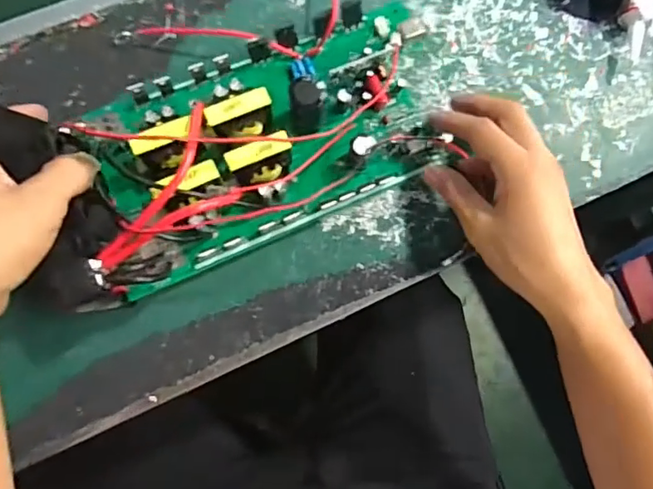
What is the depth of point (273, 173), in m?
0.32
